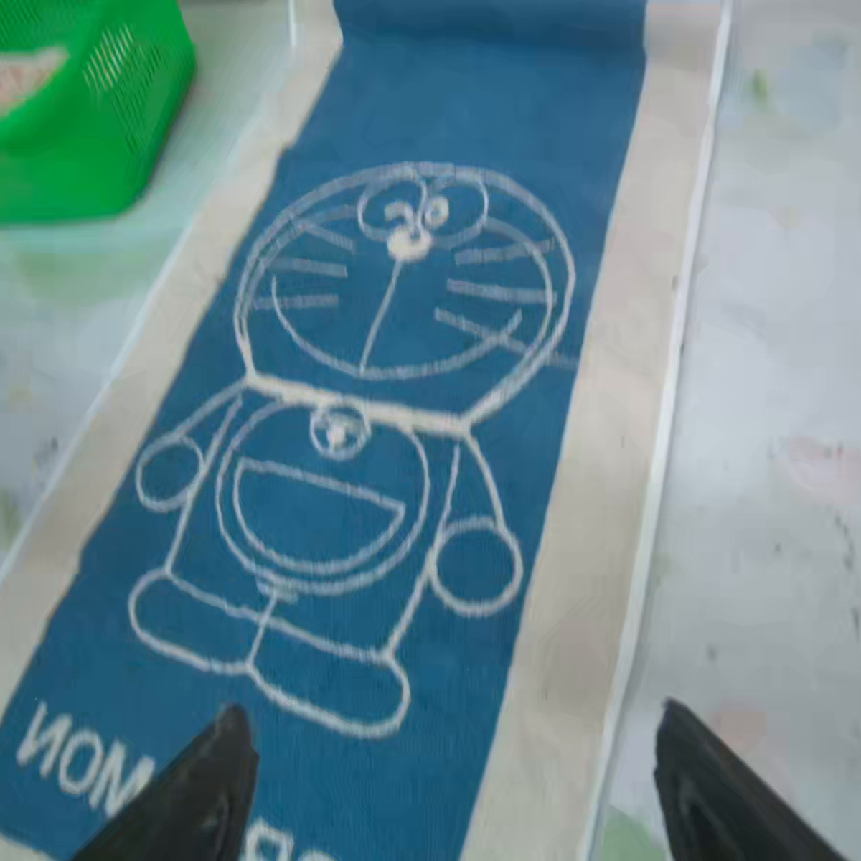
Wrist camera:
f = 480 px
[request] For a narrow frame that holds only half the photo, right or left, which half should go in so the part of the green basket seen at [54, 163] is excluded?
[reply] right
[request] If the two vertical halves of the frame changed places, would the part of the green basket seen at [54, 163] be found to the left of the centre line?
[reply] no
